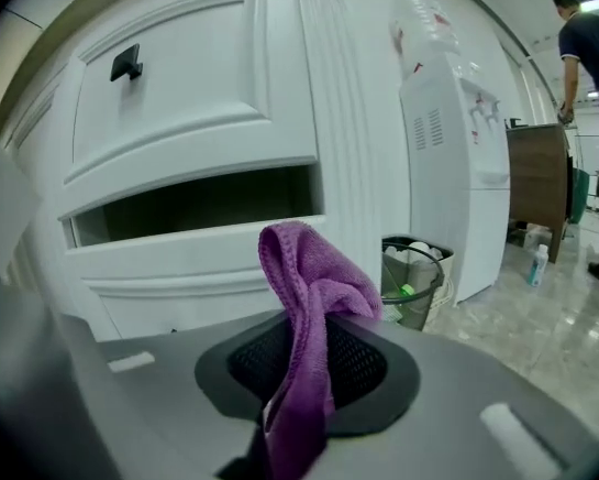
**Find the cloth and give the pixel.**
(301, 369)

